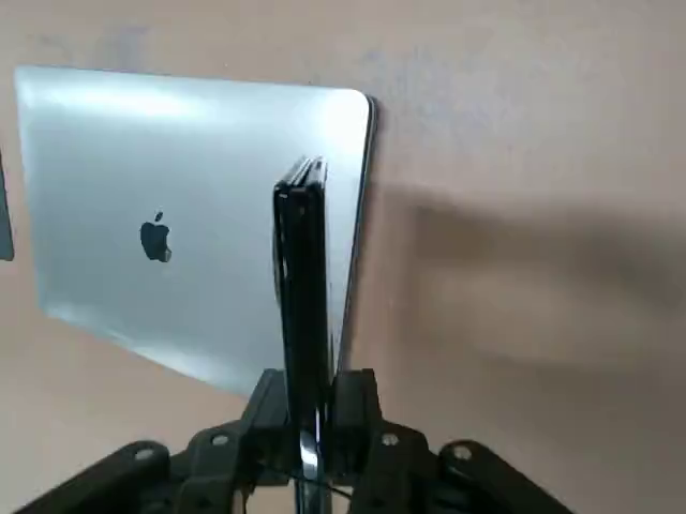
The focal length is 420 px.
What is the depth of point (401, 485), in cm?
8.4
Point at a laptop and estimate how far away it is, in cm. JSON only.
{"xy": [153, 171], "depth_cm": 28.4}
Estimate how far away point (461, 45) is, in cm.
20.1
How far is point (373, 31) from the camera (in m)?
0.216
